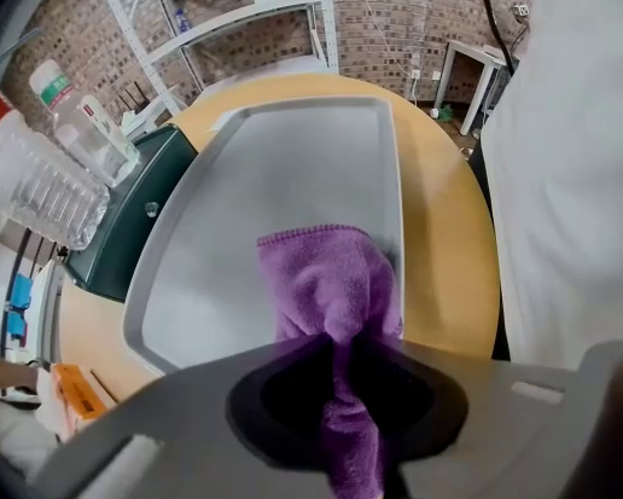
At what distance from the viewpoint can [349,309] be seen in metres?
0.099

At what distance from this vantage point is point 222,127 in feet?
0.821

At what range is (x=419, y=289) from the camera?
124mm

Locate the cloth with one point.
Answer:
(327, 288)

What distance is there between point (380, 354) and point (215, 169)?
10.71 inches

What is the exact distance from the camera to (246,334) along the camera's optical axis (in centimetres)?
12.8

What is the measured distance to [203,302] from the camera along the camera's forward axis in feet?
0.481

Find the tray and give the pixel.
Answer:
(297,169)

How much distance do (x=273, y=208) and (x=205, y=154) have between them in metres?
0.164

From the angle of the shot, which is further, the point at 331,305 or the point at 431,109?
the point at 431,109

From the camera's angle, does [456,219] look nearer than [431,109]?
Yes

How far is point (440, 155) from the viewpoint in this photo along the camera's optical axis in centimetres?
17.5

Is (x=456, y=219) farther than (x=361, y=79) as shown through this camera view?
No

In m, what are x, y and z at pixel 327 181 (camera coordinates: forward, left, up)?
(0.174, -0.015, 0.068)

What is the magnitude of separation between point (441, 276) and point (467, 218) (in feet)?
0.235

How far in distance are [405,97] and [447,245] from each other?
6.590ft

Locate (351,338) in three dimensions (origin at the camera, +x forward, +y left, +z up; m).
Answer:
(0.095, -0.022, -0.051)

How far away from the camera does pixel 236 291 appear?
145 millimetres

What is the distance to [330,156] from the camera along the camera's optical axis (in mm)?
189
